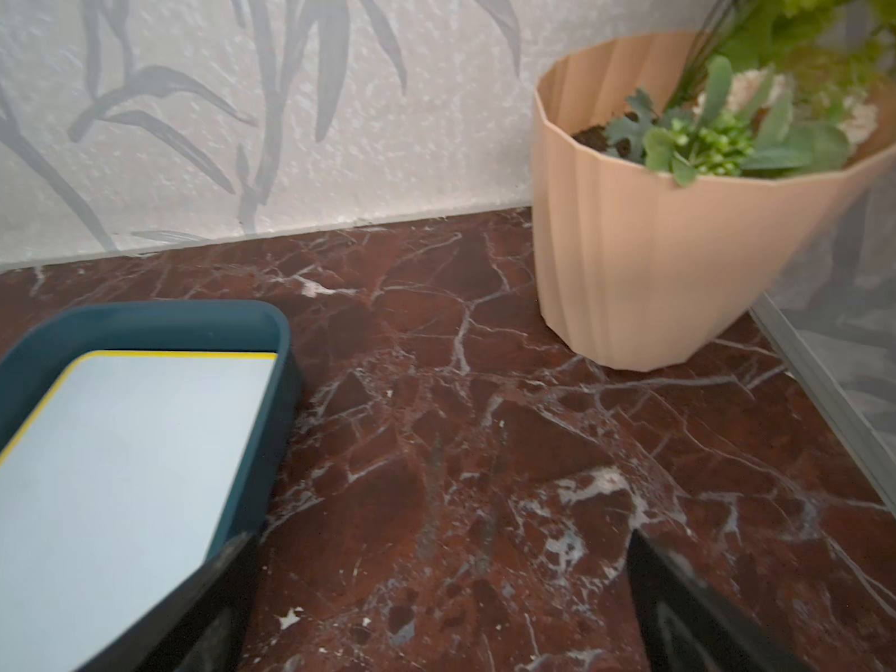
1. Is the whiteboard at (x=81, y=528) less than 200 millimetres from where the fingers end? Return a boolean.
false
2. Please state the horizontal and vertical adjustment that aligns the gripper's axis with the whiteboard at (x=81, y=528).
257 millimetres to the left; 145 millimetres down
